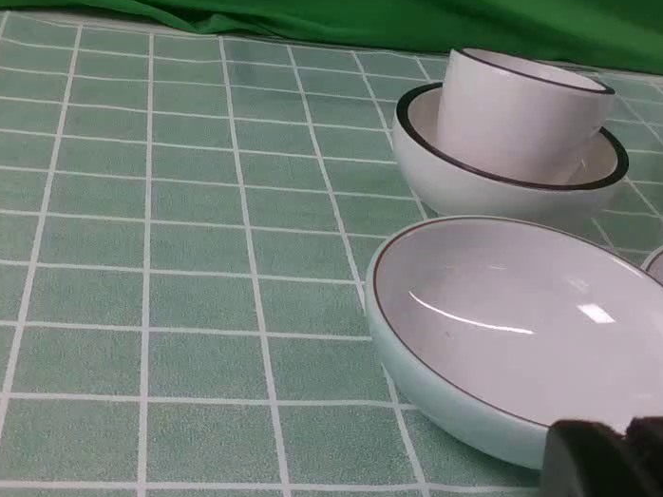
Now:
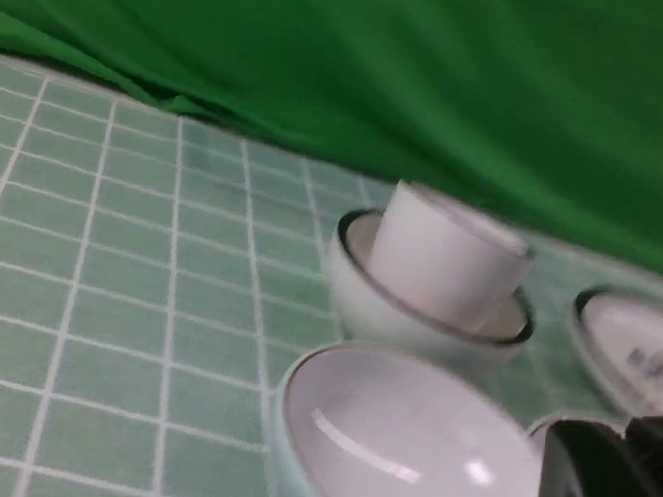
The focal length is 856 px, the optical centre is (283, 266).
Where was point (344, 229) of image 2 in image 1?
[404, 110]
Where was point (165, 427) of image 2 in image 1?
[266, 337]
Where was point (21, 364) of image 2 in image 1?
[114, 306]
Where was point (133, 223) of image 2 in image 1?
[194, 149]
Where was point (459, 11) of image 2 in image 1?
out of view
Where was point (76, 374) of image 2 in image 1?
[169, 306]
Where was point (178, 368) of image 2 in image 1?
[266, 279]
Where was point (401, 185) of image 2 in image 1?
[455, 54]
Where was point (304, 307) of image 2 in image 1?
[382, 195]
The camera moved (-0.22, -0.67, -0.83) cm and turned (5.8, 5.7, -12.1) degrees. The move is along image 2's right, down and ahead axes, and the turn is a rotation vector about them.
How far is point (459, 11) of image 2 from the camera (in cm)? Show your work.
Same point in image 1: out of view, so can't triangulate
Estimated depth ≈ 62.2 cm
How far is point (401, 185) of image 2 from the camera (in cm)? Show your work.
Same point in image 1: (455, 54)
Lens distortion: small
Without the rotation = (455, 54) rotated by (-5.8, -5.7, 12.1) degrees = (396, 176)
Parallax in y = 176 − 185 = -9 px, too small to triangulate
Estimated depth ≈ 42.0 cm
